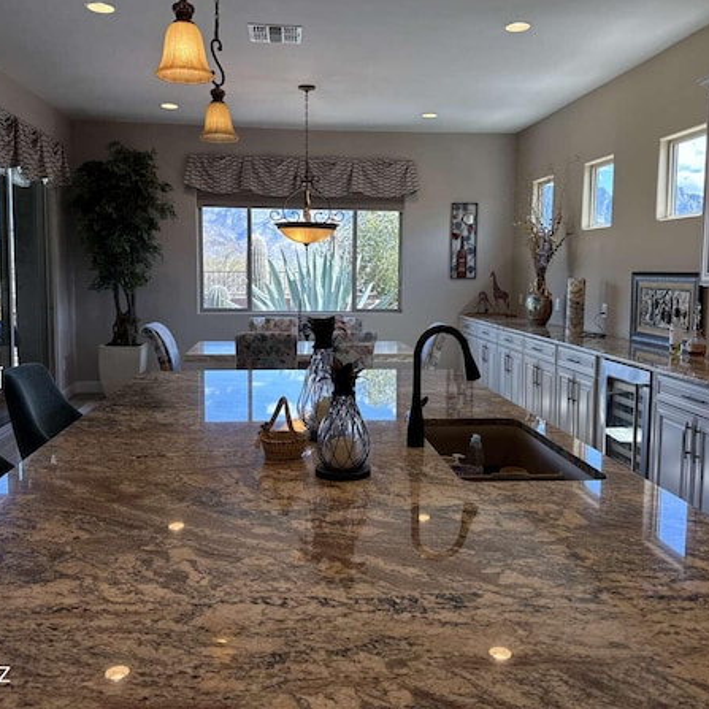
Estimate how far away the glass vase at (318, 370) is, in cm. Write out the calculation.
Endpoints: (326, 317), (310, 439)
True span ≈ 37.1 cm
Span in pixels = √((326 - 310)² + (439 - 317)²) = 123 px
Focal length ≈ 670 px
Distance from the camera = focal length × true span / span in pixels = 670 × 37.1 / 123 = 202.1 cm
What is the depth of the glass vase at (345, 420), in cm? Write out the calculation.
Endpoints: (341, 362), (341, 481)
True span ≈ 28.4 cm
Span in pixels = 481 - 362 = 119 px
Distance from the camera = focal length × true span / span in pixels = 670 × 28.4 / 119 = 159.9 cm
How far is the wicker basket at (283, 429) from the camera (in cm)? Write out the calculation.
Endpoints: (283, 396), (283, 462)
True span ≈ 17.3 cm
Span in pixels = 462 - 396 = 66 px
Distance from the camera = focal length × true span / span in pixels = 670 × 17.3 / 66 = 175.6 cm
